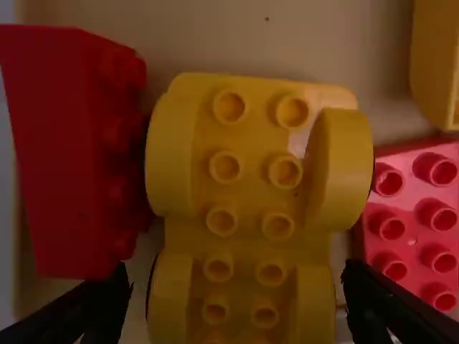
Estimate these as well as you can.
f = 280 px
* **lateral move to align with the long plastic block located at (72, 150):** left 4 cm
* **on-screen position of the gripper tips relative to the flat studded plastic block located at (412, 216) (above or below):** below
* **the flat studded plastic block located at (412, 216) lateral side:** right
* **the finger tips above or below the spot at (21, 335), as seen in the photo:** above
